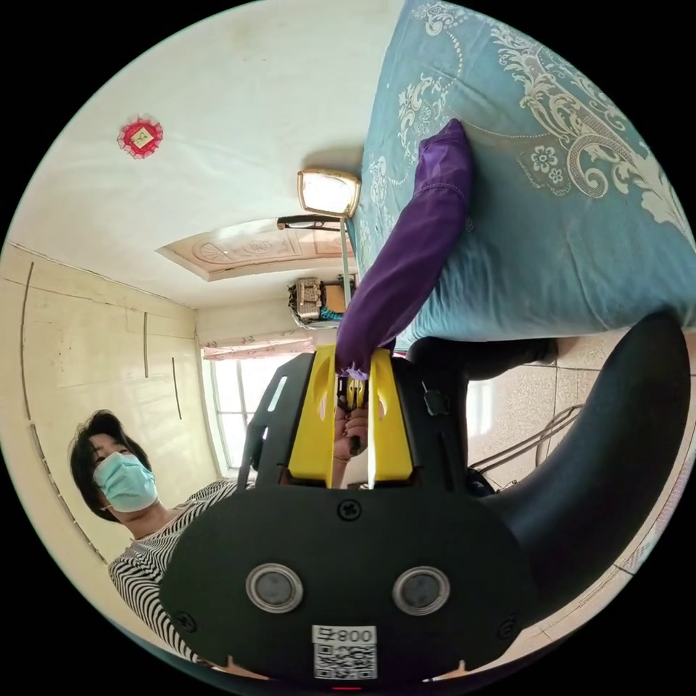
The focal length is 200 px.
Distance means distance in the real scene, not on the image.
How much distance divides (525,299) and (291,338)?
3613 millimetres

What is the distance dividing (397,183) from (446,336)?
1.759ft

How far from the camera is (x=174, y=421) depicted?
2.617m

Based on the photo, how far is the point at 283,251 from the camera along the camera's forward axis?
2.155 meters

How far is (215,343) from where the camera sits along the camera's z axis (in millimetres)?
3457

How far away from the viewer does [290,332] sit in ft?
11.716

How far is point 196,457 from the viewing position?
3.029 metres

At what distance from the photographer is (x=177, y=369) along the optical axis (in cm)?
287.9

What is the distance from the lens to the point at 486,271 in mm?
259

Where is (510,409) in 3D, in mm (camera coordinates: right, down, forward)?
(764, 267, 777)

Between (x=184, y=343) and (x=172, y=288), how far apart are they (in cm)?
125.1

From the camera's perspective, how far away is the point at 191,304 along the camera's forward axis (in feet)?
10.019

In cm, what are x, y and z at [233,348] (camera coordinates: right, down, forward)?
(-224.7, -10.1, 349.4)

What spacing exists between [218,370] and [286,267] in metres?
2.818

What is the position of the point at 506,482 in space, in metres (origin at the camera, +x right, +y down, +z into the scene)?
(0.783, 0.648, 0.715)

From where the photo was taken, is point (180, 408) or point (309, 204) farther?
point (180, 408)

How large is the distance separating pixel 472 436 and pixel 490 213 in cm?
125.4

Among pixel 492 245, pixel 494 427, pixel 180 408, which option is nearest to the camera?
pixel 492 245

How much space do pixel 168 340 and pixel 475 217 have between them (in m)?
4.084

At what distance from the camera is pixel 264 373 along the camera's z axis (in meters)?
3.943

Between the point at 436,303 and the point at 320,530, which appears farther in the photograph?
the point at 436,303

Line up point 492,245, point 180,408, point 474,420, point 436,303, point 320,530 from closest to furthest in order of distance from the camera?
point 320,530 < point 492,245 < point 436,303 < point 474,420 < point 180,408

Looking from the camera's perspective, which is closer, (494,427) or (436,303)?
(436,303)
